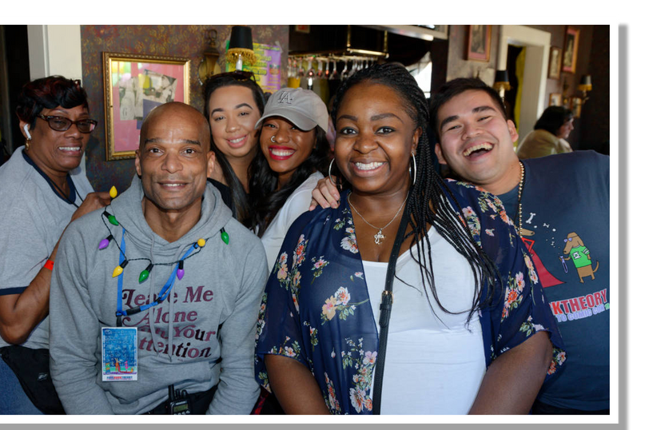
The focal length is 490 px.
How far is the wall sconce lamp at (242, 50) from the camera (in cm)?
387.9
